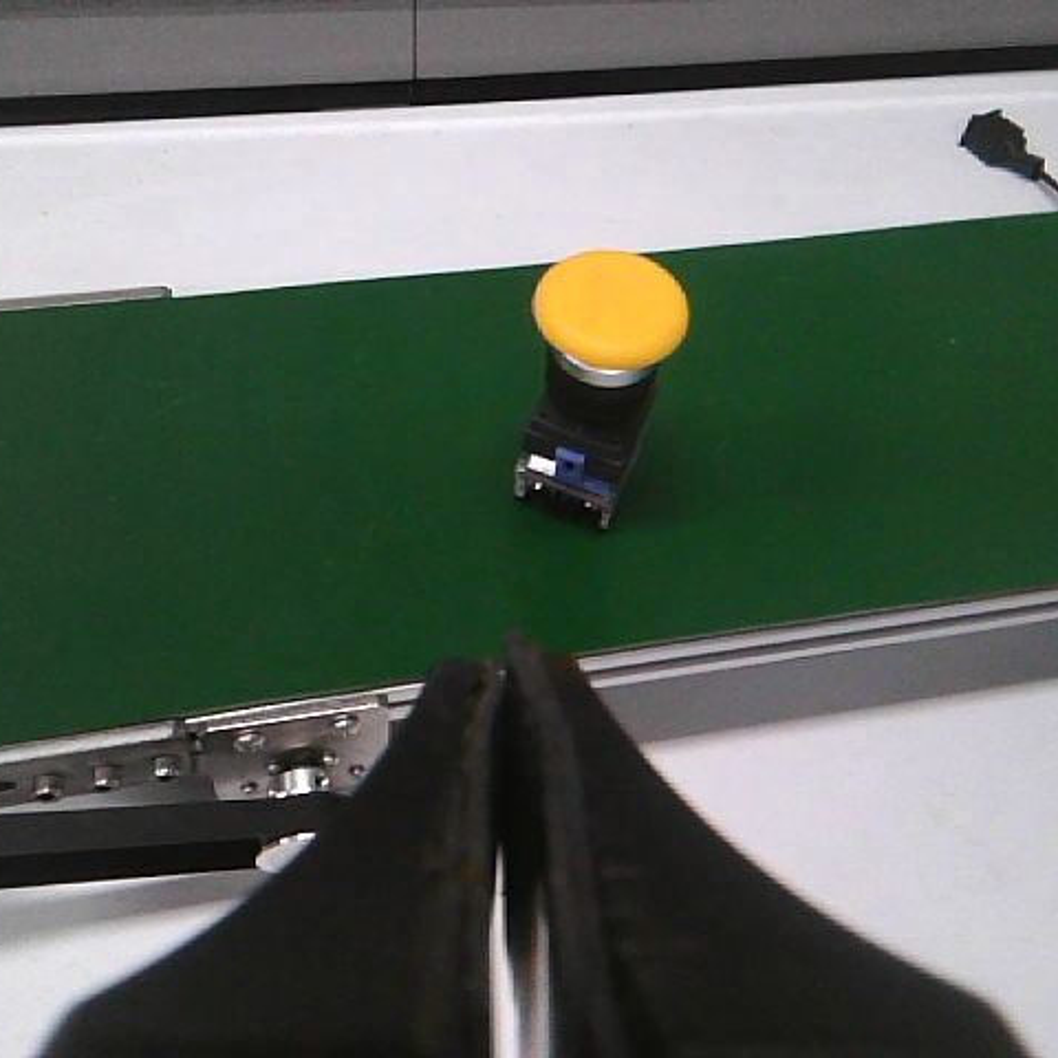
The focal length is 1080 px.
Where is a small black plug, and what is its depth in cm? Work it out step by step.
Location: (992, 137)
Opposite edges: (970, 121), (1040, 173)
Span in pixels = √((1040 - 970)² + (173 - 121)²) = 87 px
True span ≈ 4.2 cm
Depth = focal length × true span / span in pixels = 1080 × 4.2 / 87 = 52.1 cm
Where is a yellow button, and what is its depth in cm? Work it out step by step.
Location: (611, 307)
Opposite edges: (534, 309), (688, 309)
Span in pixels = 688 - 534 = 154 px
True span ≈ 3.7 cm
Depth = focal length × true span / span in pixels = 1080 × 3.7 / 154 = 25.9 cm
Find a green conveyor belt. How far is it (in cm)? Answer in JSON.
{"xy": [190, 505], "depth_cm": 31.3}
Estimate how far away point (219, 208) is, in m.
0.486
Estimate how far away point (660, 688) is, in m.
0.318
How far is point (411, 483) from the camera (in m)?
0.322
